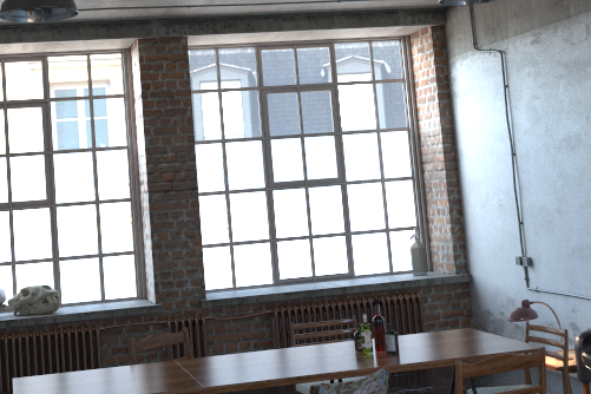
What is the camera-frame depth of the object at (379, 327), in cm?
659.4
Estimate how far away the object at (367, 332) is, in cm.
652.9
